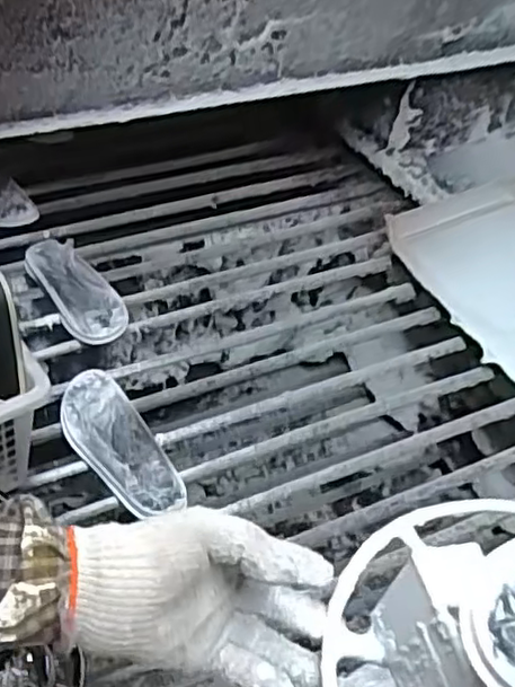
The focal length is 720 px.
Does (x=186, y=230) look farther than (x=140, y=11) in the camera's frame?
Yes

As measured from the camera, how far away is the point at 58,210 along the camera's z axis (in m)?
1.24

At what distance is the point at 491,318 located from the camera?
46.59 inches

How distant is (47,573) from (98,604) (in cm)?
3.4

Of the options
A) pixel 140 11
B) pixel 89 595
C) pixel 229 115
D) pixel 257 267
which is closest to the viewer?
pixel 89 595

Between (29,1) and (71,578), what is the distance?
0.78m

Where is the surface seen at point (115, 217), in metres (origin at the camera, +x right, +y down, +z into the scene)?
(-0.252, -0.210, 1.261)

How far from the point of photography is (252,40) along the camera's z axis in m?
1.15

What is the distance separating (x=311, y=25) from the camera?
3.909 ft

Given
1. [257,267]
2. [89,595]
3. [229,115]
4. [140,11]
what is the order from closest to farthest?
[89,595] → [140,11] → [257,267] → [229,115]

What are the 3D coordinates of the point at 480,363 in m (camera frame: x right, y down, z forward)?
(0.311, 0.040, 1.132)

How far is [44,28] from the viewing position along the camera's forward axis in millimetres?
943

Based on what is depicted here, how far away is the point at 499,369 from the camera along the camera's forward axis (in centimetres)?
111.4

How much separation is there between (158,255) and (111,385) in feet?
1.23

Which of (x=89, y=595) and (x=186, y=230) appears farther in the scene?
(x=186, y=230)

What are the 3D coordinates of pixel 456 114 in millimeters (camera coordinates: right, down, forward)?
(346, -404, 1493)

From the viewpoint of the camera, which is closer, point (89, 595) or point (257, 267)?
point (89, 595)

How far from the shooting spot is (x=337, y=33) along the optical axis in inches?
48.26

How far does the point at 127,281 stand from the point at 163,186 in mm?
226

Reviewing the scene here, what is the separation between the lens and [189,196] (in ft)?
4.39

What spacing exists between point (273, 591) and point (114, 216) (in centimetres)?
92.1

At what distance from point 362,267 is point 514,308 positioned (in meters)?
0.25

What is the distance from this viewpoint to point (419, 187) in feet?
4.61
